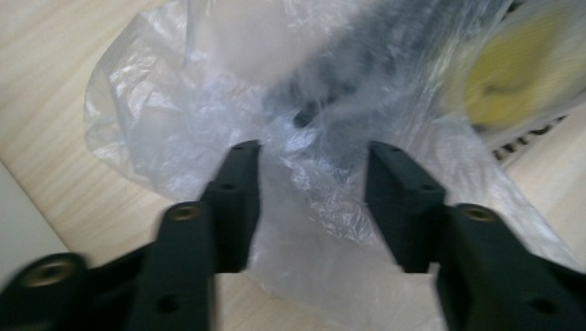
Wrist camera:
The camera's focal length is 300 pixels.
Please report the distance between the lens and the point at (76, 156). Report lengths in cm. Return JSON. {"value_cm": 17.4}
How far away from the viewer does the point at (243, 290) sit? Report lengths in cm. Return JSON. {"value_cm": 15.4}
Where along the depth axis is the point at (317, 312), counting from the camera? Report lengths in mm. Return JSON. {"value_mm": 151}
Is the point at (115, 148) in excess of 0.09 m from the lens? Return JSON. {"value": true}
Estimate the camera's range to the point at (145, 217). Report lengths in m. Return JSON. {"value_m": 0.164}
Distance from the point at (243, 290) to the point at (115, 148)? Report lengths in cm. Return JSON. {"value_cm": 10.9}
